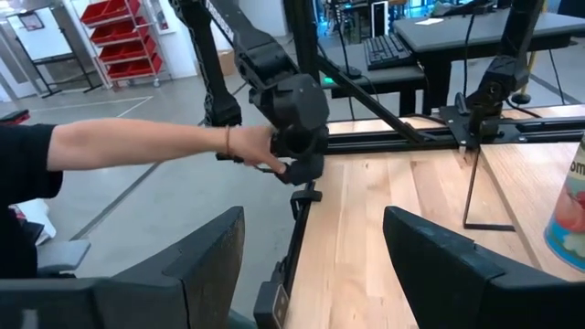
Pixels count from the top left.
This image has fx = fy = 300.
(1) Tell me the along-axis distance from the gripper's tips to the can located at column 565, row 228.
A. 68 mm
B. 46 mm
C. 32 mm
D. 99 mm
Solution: D
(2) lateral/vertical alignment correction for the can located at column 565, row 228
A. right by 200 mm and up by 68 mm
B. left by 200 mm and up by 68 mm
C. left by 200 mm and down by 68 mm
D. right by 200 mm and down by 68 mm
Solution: D
